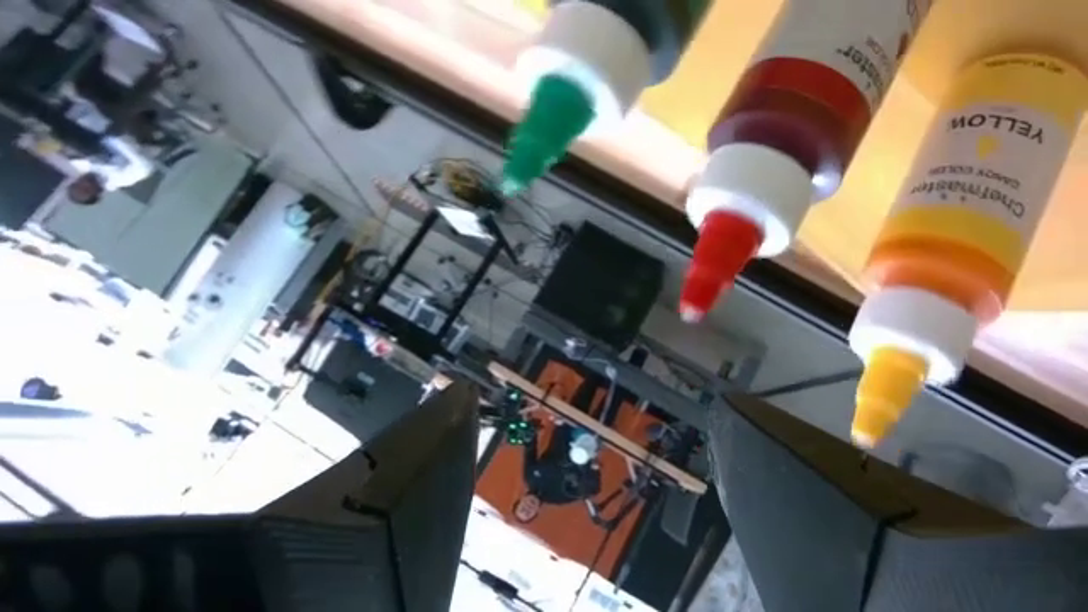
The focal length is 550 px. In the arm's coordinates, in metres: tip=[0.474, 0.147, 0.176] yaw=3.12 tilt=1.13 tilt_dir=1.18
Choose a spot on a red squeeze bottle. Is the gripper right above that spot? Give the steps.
Red squeeze bottle: pixel (784, 138)
Spot straight below the gripper: (803, 127)
Error right in the image ≈ -0.002 m
Error up in the image ≈ -0.004 m
Image right, in the arm's axes = (cos(yaw), sin(yaw)) = (cos(3.12), sin(3.12)) = (-1.000, 0.022)
Image up, in the arm's axes = (-sin(yaw), cos(yaw)) = (-0.022, -1.000)
Move = error right × image right + error up × image up = -0.002 × (-1.000, 0.022) + (-0.004) × (-0.022, -1.000) = (0.002, 0.004) m
New position = tip + move = (0.474, 0.147) + (0.002, 0.004) = (0.476, 0.151) m
Length of the move = √(0.002² + 0.004²) = 0.004 m
Lined up (within 0.02 m)? 0.004 < 0.02, so yes
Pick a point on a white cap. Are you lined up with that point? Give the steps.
White cap: pixel (753, 184)
Spot straight below the gripper: (803, 127)
Error right in the image ≈ -0.002 m
Error up in the image ≈ -0.005 m
Image right, in the arm's axes = (cos(yaw), sin(yaw)) = (cos(3.12), sin(3.12)) = (-1.000, 0.022)
Image up, in the arm's axes = (-sin(yaw), cos(yaw)) = (-0.022, -1.000)
Move = error right × image right + error up × image up = -0.002 × (-1.000, 0.022) + (-0.005) × (-0.022, -1.000) = (0.002, 0.005) m
New position = tip + move = (0.474, 0.147) + (0.002, 0.005) = (0.476, 0.152) m
Length of the move = √(0.002² + 0.005²) = 0.005 m
Lined up (within 0.02 m)? 0.005 < 0.02, so yes
